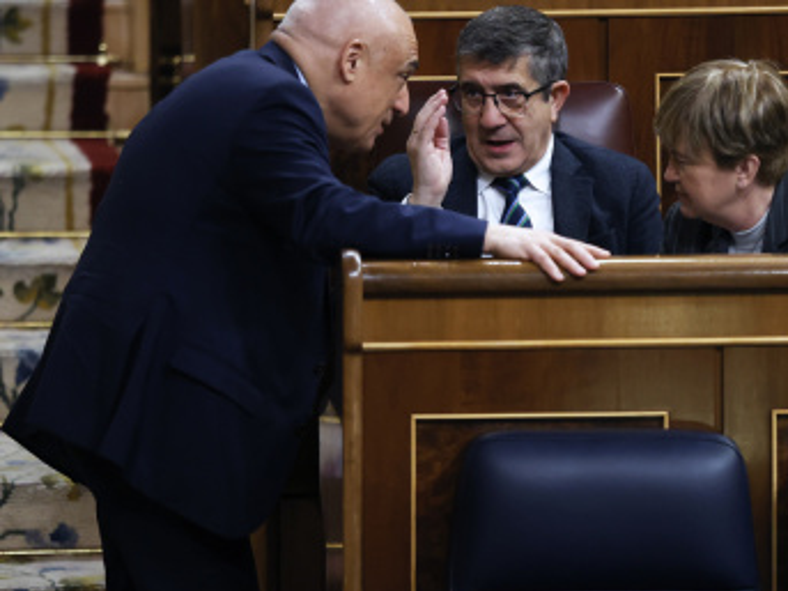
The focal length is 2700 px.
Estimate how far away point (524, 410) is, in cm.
343.0
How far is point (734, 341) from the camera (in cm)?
343.7
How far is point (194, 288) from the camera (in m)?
3.398
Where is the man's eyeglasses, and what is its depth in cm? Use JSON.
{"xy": [501, 100], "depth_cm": 389.7}
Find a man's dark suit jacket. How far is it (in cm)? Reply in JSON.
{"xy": [575, 194], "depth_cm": 392.7}
